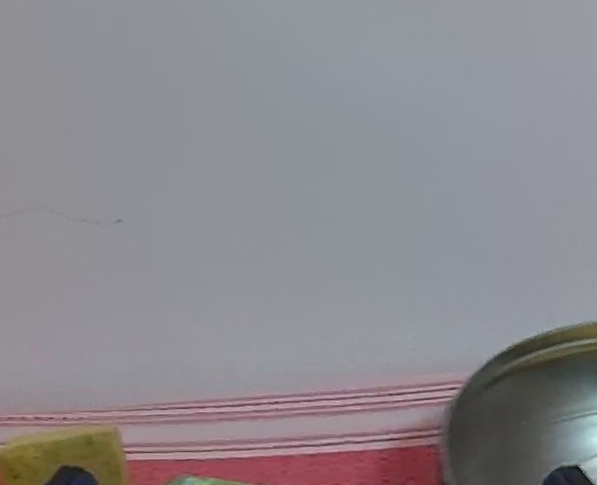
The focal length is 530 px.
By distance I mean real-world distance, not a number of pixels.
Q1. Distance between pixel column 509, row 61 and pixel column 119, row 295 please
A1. 32.6cm

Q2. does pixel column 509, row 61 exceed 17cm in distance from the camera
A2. yep

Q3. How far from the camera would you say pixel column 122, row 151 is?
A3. 35.5cm

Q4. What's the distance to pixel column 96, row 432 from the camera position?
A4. 23.4cm

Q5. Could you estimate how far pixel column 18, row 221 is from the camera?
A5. 36.7cm

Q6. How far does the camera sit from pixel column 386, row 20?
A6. 33.2cm

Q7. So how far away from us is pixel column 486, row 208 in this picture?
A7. 36.0cm

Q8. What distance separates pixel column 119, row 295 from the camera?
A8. 37.8cm

